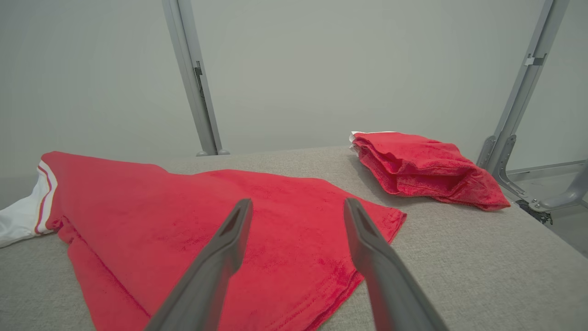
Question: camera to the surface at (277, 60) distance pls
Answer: 63.0 centimeters

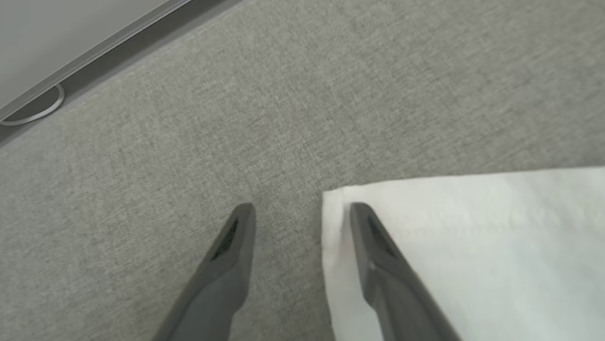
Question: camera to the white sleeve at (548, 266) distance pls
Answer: 8.9 centimeters

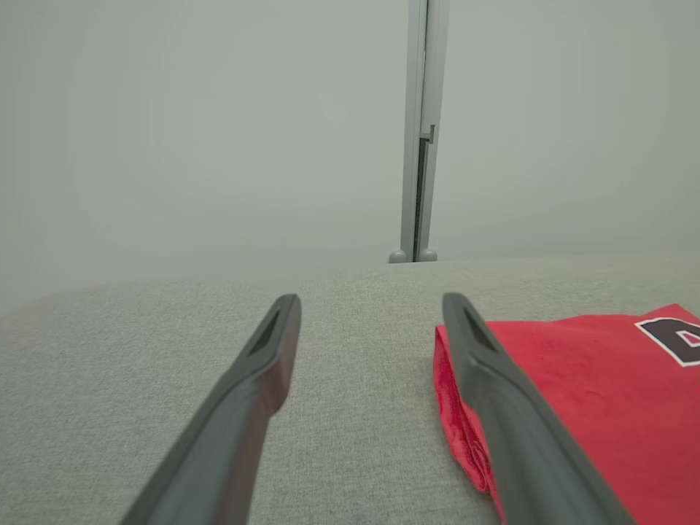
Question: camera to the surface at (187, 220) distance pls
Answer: 76.1 centimeters

